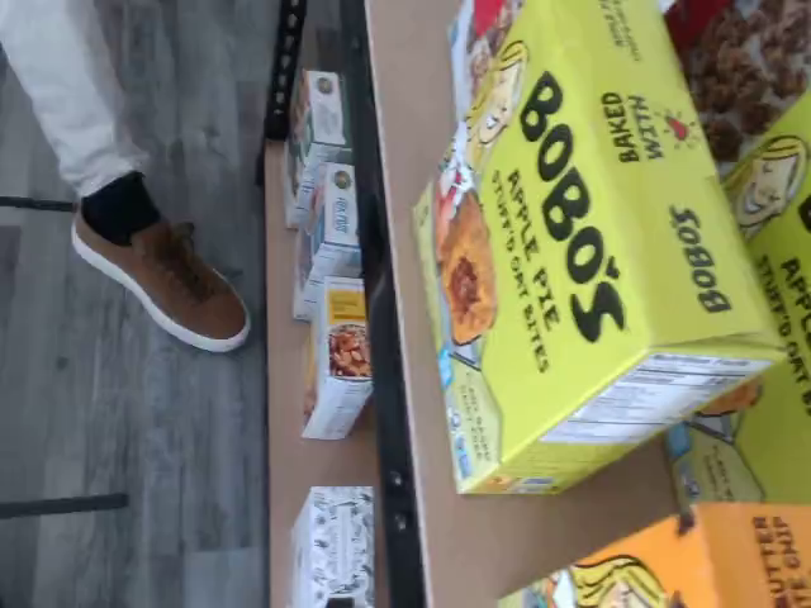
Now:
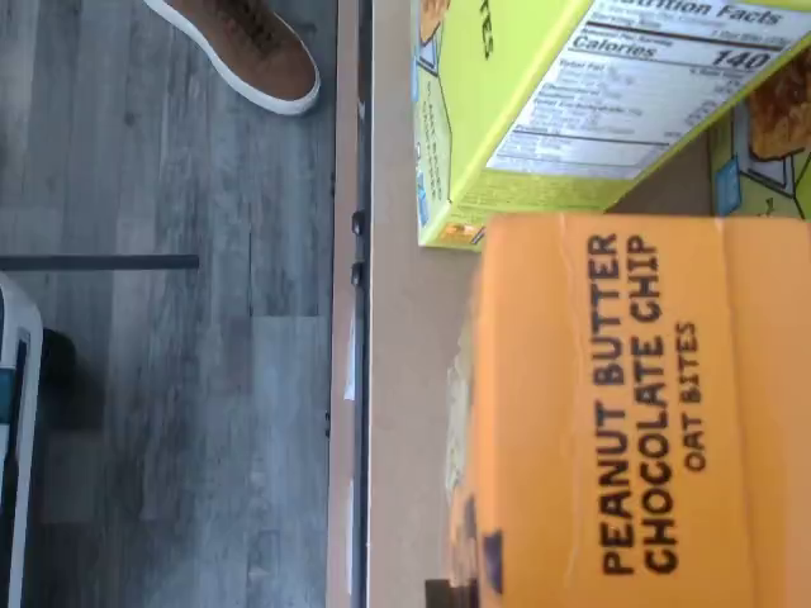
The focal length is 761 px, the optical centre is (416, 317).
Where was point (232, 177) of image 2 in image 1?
[163, 414]
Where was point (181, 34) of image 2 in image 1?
[117, 285]
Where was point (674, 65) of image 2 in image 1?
[682, 385]
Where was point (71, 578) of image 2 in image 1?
out of view
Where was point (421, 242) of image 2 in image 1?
[460, 491]
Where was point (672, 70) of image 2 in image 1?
[679, 388]
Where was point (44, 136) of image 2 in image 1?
out of view
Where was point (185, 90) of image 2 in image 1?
[118, 334]
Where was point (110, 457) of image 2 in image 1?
out of view
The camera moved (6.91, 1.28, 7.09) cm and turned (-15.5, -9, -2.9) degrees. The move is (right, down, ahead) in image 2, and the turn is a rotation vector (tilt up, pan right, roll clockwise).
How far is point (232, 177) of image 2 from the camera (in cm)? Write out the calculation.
Match in image 1: (163, 414)
Lens distortion: small
With the camera's turn undone = (163, 414) rotated by (15.5, 9, 2.9) degrees = (291, 197)
Parallax in x = 291 - 232 = 59 px
Pixels from centre = 291 - 416 = -125 px
Depth = (focal length * move right - pixels from centre * move ahead) / parallax = (761 * 6.91 - (-125) * 7.09) / 59 = (5258.51 - (-886.25)) / 59 = 6144.76 / 59 = 104.1 cm
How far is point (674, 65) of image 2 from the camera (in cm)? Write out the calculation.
Match in image 1: (682, 385)
Lens distortion: small
With the camera's turn undone = (682, 385) rotated by (15.5, 9, 2.9) degrees = (831, 192)
Parallax in x = 831 - 674 = 157 px
Pixels from centre = 831 - 416 = 415 px
Depth = (focal length * move right - pixels from centre * move ahead) / parallax = (761 * 6.91 - 415 * 7.09) / 157 = (5258.51 - 2942.35) / 157 = 2316.16 / 157 = 14.8 cm
